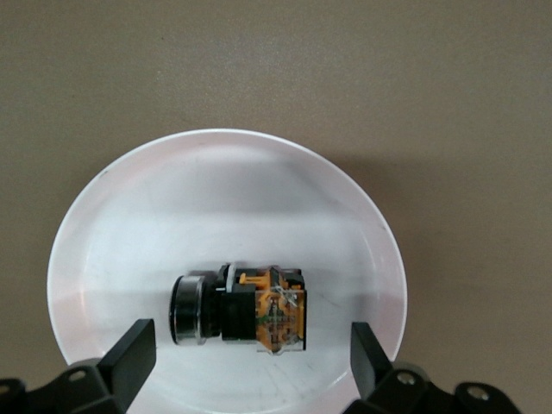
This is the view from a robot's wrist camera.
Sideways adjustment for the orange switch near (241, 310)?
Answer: left: 0.7 centimeters
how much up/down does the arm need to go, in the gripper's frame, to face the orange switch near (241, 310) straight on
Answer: up: 1.1 centimeters
